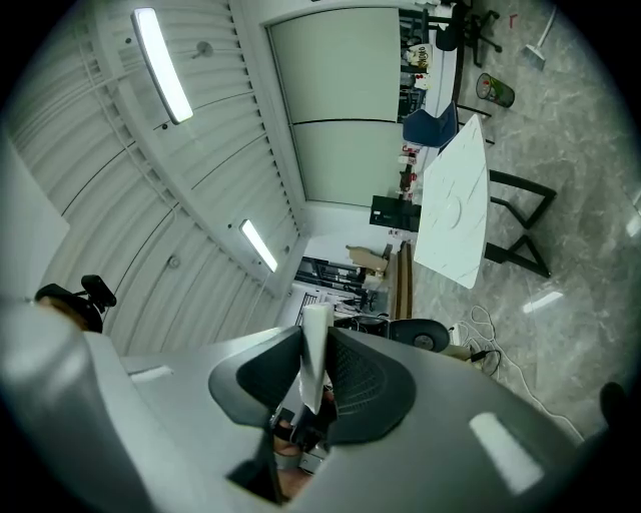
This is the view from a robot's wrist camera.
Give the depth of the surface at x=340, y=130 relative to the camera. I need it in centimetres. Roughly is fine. Roughly 231 cm.
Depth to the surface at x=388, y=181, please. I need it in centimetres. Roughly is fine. Its depth is about 285 cm.
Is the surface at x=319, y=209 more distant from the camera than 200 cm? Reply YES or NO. YES.
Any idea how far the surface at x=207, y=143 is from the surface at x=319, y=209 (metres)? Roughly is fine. I'd say 2.84 m.
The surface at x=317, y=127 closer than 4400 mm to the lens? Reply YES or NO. YES.
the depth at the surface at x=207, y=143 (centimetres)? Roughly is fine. The camera is 139 cm from the surface at x=207, y=143.
